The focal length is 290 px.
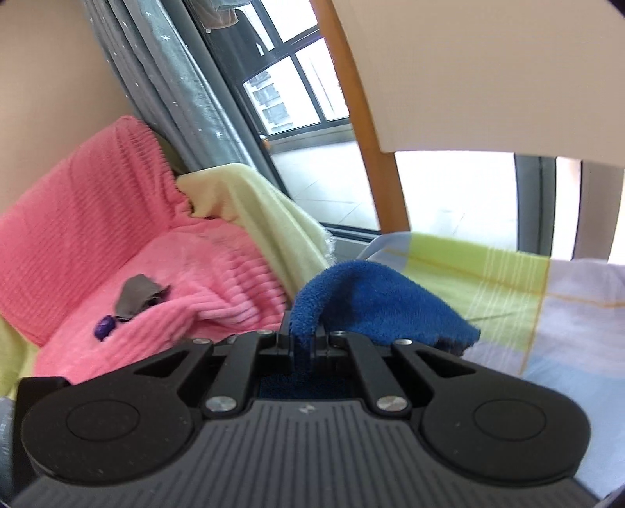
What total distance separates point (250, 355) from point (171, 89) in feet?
3.00

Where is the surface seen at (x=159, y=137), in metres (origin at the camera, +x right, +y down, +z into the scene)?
(-0.524, -0.409, 0.908)

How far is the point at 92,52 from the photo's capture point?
0.76 meters

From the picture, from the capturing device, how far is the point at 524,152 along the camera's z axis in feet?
0.69

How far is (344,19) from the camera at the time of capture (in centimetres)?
25.4

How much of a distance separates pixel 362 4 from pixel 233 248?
535mm

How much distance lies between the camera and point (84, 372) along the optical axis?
0.47 meters

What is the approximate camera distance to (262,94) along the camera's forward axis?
2943mm

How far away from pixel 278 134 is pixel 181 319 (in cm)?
309.8

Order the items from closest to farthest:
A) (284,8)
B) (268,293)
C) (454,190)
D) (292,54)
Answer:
(268,293) → (454,190) → (284,8) → (292,54)

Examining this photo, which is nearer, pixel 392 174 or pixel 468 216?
pixel 392 174

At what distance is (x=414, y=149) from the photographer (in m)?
0.31

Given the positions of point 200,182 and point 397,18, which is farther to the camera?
point 200,182

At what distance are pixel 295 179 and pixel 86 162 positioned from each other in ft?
5.98

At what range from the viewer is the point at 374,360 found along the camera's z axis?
7.6 centimetres

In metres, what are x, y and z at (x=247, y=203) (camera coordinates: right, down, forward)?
(-0.118, -0.097, 0.588)

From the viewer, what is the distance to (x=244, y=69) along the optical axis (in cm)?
246.2
